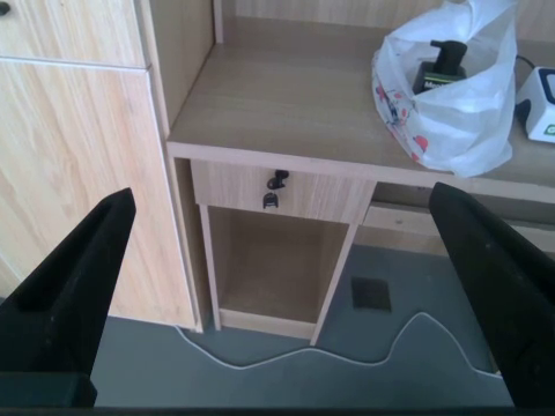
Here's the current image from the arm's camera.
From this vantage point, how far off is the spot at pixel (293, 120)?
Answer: ~22.2 in
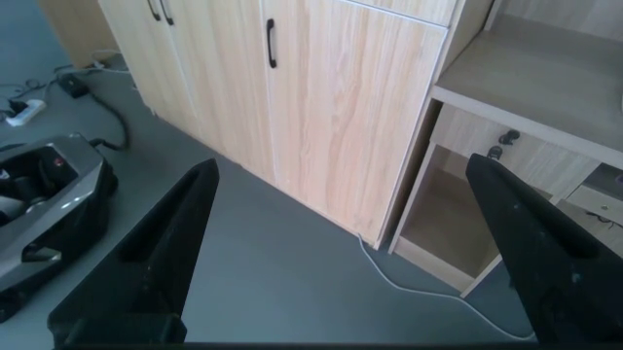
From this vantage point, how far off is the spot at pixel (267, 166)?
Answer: ~42.7 in
